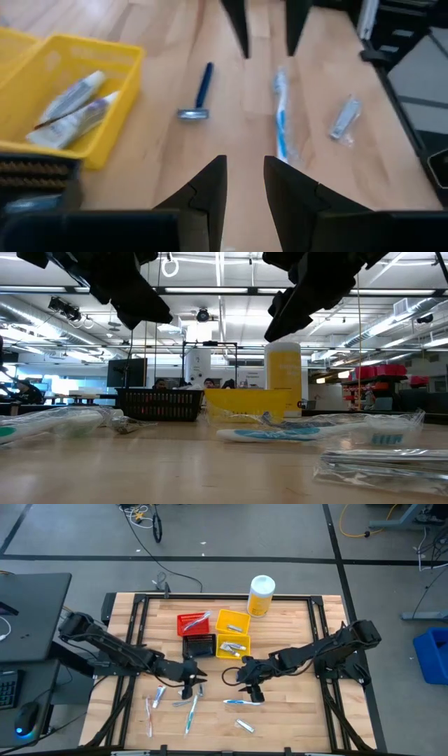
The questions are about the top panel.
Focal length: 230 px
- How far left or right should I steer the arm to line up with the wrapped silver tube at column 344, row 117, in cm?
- right 15.7 cm
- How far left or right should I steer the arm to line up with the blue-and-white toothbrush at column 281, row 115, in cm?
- right 6.4 cm
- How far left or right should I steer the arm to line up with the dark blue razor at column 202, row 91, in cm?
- left 4.4 cm
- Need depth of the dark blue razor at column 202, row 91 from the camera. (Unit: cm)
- 31.2 cm
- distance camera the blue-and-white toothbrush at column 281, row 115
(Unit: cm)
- 30.3 cm
